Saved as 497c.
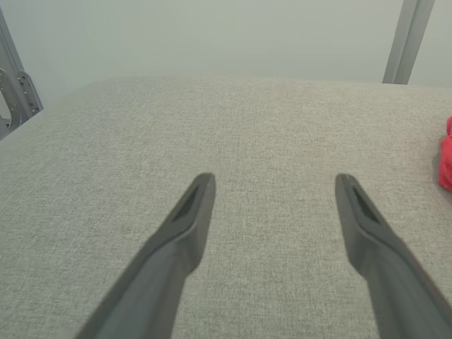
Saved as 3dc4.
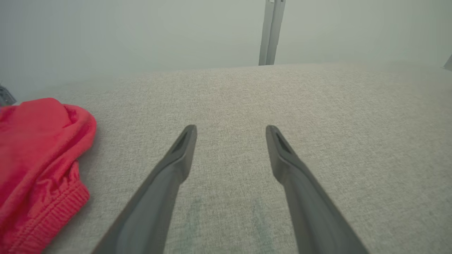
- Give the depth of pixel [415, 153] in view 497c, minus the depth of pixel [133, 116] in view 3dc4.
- 2 inches
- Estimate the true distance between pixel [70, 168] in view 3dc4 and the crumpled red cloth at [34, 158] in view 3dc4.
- 1 inch
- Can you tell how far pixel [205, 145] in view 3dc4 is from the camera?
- 7 inches
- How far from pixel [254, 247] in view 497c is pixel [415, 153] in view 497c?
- 7 inches
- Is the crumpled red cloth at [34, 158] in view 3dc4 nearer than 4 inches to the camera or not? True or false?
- False
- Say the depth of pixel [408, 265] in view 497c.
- 3 inches
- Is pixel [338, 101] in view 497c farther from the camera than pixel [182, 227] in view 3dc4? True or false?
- True
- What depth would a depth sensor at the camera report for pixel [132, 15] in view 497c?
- 26 inches
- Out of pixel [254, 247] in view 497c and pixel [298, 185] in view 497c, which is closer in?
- Pixel [254, 247] in view 497c
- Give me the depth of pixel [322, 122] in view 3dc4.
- 8 inches
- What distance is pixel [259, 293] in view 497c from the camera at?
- 7 inches
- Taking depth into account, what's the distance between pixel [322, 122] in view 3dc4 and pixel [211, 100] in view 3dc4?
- 6 inches
